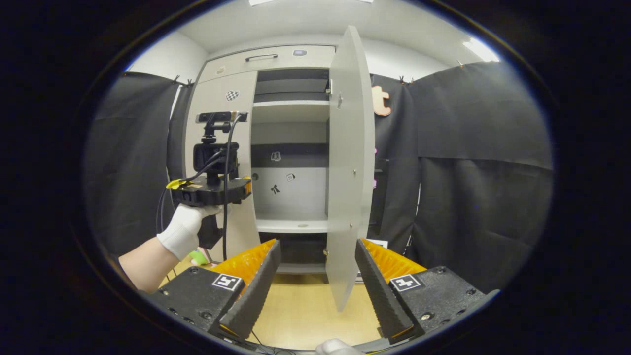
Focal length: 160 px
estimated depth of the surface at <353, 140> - 0.226 m
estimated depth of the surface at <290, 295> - 0.530 m
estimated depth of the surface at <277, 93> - 0.685 m
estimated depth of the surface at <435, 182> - 0.873 m
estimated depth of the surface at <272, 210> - 0.854 m
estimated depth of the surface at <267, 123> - 0.736 m
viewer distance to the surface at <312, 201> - 0.856 m
